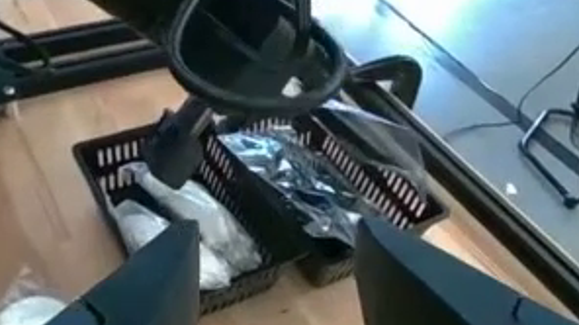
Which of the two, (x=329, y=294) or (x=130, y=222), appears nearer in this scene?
(x=130, y=222)

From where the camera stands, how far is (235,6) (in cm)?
31.8

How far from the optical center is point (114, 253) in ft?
1.50

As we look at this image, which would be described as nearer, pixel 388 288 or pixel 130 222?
pixel 388 288

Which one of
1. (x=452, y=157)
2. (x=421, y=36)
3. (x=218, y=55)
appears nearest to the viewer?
(x=218, y=55)

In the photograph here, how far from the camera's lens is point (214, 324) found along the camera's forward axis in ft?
1.41

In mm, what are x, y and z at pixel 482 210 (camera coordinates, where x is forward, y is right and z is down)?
(547, 158, 39)

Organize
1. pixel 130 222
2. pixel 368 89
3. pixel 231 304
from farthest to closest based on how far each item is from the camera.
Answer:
1. pixel 368 89
2. pixel 231 304
3. pixel 130 222

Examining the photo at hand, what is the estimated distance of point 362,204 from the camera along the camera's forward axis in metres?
0.48

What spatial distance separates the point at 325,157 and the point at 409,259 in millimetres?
462

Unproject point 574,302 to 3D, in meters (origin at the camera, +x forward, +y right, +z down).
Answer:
(0.493, 0.207, 0.102)

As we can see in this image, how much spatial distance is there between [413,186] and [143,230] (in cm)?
20.8

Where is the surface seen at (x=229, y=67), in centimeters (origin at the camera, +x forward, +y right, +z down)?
(31.1, -3.0, -4.7)

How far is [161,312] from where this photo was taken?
0.07 metres

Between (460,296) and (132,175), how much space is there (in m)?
0.37

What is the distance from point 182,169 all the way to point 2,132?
0.793 feet

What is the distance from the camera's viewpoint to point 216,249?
412 mm

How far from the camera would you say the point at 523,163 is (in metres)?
1.98

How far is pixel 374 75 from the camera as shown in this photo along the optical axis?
0.63 m

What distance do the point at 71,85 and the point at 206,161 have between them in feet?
0.57

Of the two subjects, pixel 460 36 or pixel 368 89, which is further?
pixel 460 36

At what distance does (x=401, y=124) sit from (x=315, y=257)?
0.22 m

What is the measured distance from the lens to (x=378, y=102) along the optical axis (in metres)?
0.62
